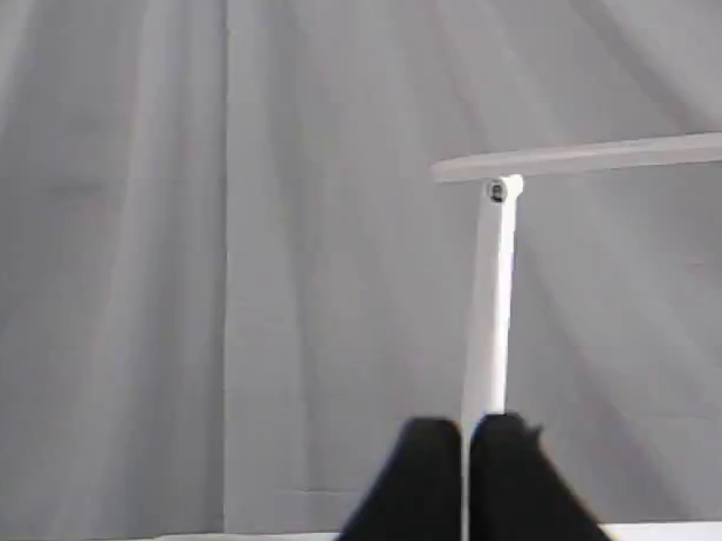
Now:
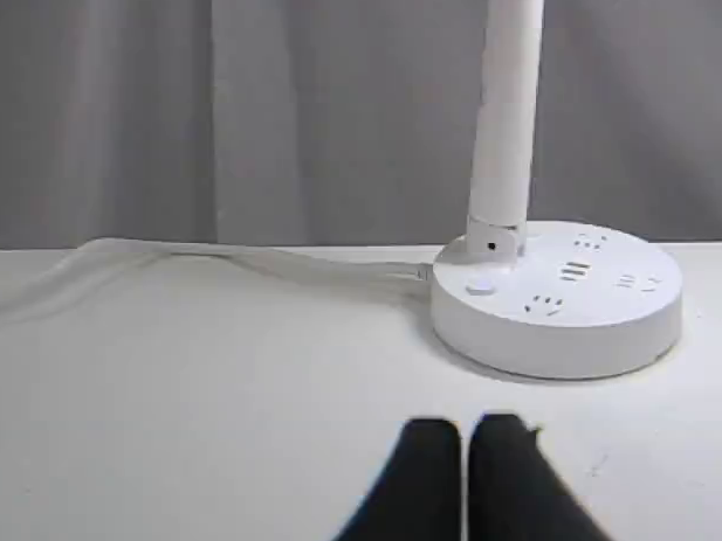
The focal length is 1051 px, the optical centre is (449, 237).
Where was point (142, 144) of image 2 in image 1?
[160, 377]
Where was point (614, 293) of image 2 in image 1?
out of view
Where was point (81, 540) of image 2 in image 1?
out of view
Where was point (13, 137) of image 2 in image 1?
[45, 373]
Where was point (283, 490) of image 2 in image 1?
out of view
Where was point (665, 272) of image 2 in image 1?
out of view
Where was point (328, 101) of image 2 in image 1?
[327, 336]
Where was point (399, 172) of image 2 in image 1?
[391, 397]
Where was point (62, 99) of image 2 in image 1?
[91, 339]
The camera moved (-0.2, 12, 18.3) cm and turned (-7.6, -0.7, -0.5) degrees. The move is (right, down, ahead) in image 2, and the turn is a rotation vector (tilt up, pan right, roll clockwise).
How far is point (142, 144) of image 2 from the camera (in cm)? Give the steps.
In image 1: (160, 377)
Lens distortion: small
Without the rotation = (160, 377) rotated by (7.6, 0.7, 0.5) degrees = (176, 234)
Parallax in y = 234 − 144 = 90 px
Pixels from centre = 234 − 237 = -3 px
Depth = (focal length × move down − pixels from centre × move ahead) / parallax = (1051 × 12 − (-3) × 18.3) / 90 = (12612 − (-54.9)) / 90 = 12666.9 / 90 = 140.7 cm
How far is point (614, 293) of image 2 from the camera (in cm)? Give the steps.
In image 1: out of view, so can't triangulate
Estimated depth ≈ 57.8 cm
